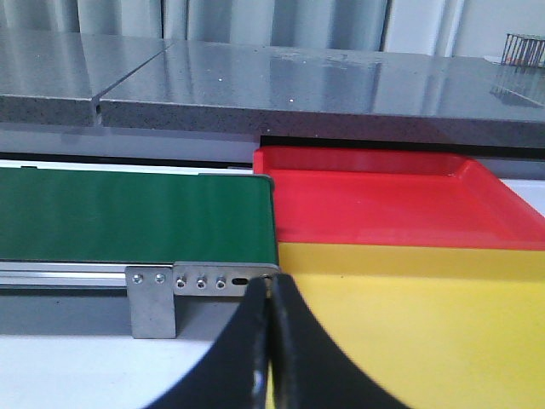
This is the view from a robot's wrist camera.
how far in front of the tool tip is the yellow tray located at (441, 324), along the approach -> approximately 0.199 meters
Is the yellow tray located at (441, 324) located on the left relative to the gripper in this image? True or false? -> false
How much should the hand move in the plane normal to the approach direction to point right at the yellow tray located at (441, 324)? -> 0.141 meters right, 0.157 meters down
